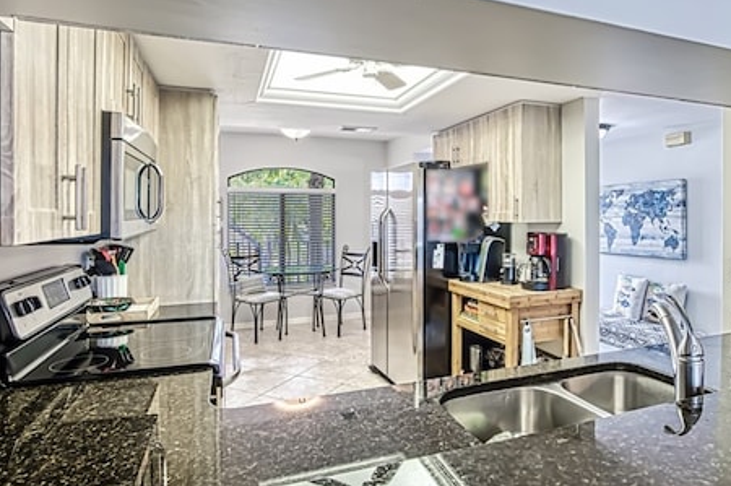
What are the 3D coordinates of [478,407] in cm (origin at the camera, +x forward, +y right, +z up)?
(157, 36, -52)

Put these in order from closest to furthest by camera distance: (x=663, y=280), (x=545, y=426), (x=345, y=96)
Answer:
(x=545, y=426)
(x=345, y=96)
(x=663, y=280)

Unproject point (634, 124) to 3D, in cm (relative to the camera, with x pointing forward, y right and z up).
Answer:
(477, 268, 118)

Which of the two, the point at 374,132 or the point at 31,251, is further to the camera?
the point at 374,132

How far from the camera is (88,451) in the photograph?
1.16m

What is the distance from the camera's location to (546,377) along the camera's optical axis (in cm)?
165

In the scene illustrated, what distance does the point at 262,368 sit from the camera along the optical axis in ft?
16.1

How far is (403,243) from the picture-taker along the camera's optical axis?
433 cm

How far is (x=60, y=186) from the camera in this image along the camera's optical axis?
4.54 ft

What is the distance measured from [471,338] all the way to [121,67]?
2999 mm

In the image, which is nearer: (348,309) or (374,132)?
(374,132)

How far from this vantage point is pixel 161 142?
3.40 m

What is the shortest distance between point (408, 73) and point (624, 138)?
3569mm

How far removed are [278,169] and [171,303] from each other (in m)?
3.47

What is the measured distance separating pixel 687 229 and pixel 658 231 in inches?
13.0

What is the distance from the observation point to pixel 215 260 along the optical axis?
11.6ft

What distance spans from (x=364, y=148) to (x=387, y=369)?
132 inches

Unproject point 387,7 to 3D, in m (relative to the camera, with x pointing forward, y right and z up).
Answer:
(0.79, 0.04, 0.37)

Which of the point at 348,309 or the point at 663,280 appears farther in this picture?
the point at 348,309

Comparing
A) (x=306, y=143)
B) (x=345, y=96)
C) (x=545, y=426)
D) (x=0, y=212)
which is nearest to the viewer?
(x=0, y=212)

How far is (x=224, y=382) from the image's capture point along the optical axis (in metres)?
2.08

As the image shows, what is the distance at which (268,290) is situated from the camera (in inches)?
258

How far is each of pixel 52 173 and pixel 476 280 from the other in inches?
129
